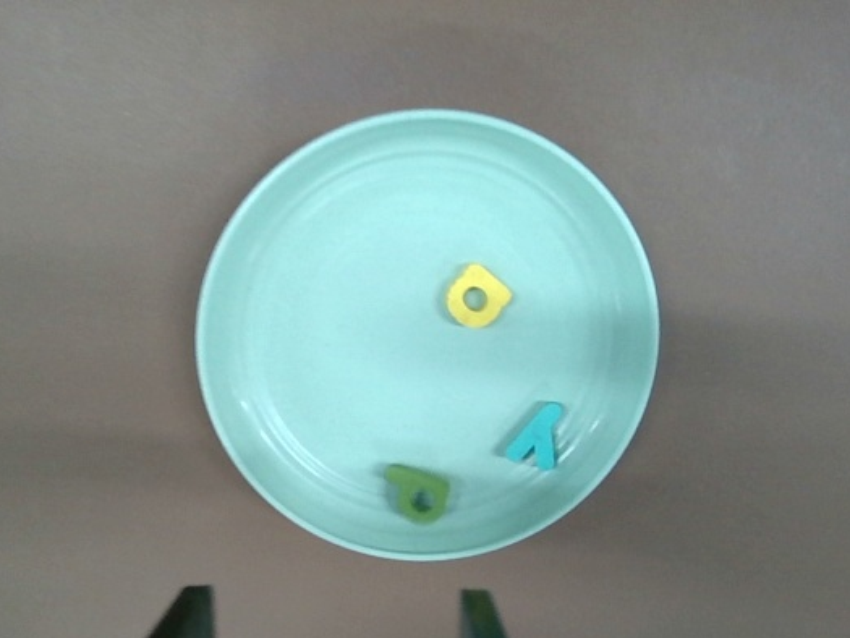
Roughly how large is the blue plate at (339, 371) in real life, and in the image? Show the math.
Real size: about 19.8 cm
Edge pixels: (196, 335), (658, 335)
Size in pixels = 658 - 196 = 462 px
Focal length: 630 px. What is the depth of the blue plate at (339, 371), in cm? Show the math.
Depth = focal length * real size / size in pixels = 630 * 19.8 / 462 = 27.0 cm
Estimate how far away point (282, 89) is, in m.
0.262
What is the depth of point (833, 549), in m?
0.324
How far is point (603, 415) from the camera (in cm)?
28.8
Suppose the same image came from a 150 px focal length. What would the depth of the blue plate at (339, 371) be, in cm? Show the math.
Depth = focal length * real size / size in pixels = 150 * 19.8 / 462 = 6.4 cm
